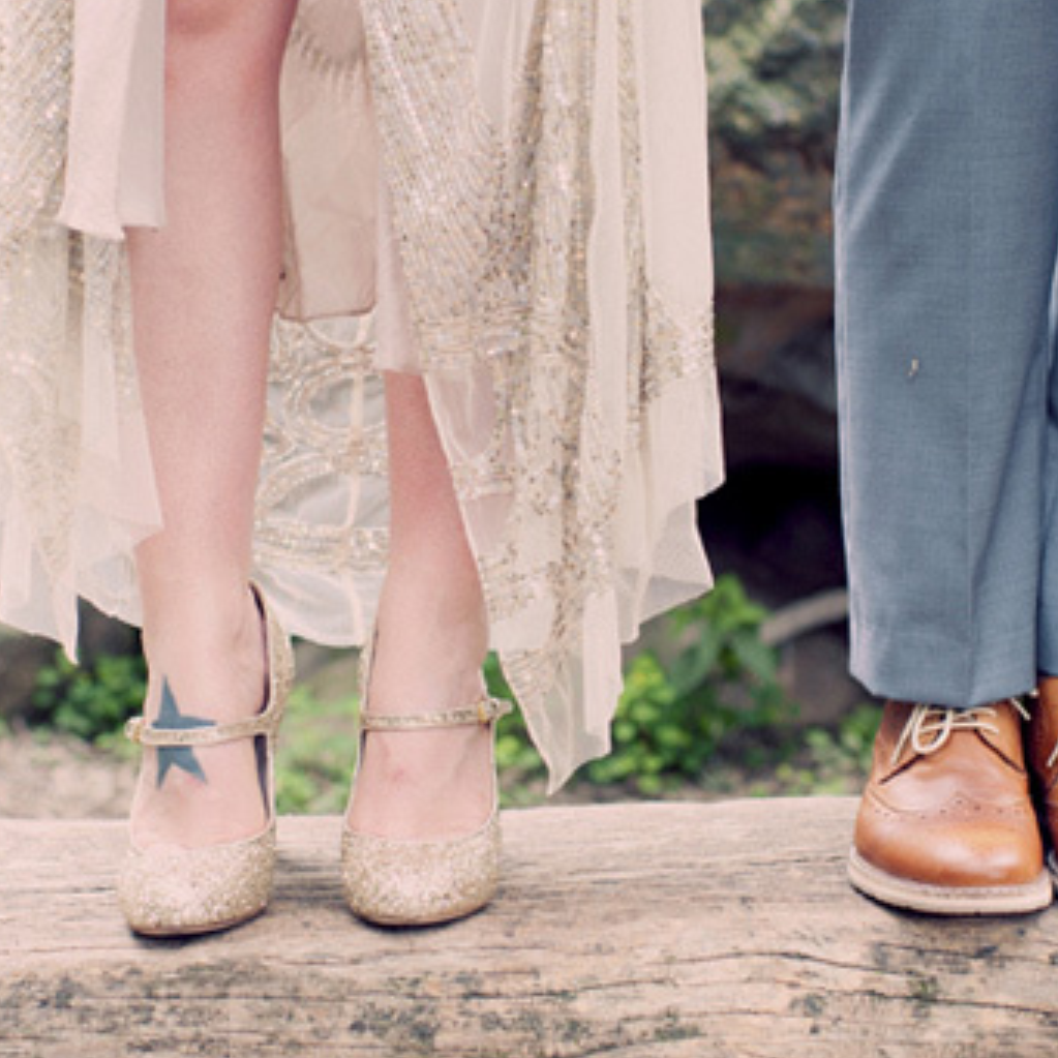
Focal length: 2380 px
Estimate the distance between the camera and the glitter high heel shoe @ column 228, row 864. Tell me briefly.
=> Its depth is about 124 cm.
